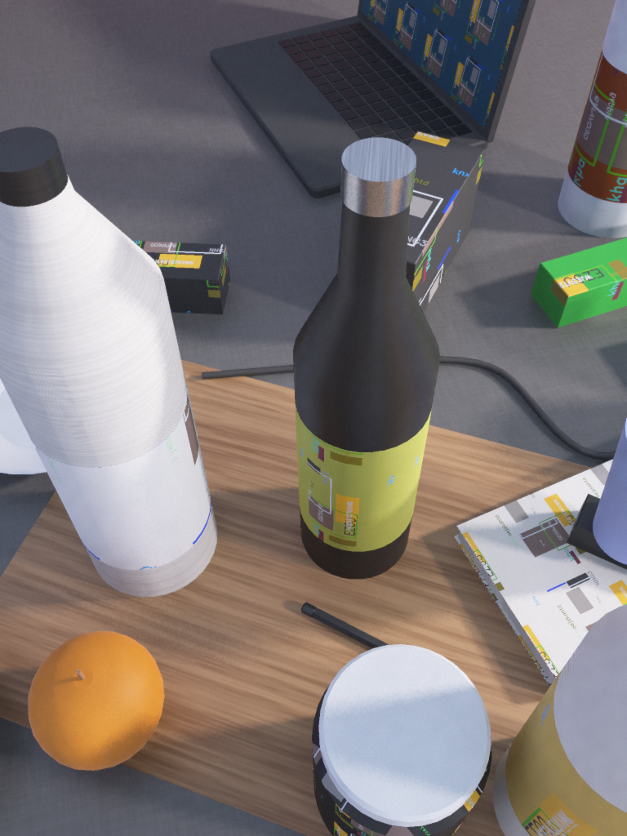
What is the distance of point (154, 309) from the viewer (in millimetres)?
358

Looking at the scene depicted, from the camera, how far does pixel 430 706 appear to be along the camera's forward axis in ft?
1.21

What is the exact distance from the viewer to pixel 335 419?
0.40m

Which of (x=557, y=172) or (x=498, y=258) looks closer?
(x=498, y=258)

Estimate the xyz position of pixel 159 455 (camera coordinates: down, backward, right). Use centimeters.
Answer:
(2.0, -41.6, -8.1)

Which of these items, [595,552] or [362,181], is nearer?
[362,181]

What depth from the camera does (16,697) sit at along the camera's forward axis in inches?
19.08

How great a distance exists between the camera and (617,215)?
2.366 ft

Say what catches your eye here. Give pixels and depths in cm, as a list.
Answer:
- pencil [341,626]: 50.3 cm

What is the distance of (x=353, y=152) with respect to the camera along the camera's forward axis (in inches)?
12.51

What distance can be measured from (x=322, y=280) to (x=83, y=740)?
0.44 metres

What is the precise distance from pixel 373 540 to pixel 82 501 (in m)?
0.18

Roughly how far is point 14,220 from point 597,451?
0.44 meters

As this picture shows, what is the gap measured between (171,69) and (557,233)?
504mm

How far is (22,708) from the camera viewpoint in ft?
1.58

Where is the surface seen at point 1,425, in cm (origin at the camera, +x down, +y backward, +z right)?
(0.6, -60.8, -24.2)

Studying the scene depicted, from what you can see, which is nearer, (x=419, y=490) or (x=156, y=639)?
(x=156, y=639)

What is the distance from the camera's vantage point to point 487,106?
80.4 cm
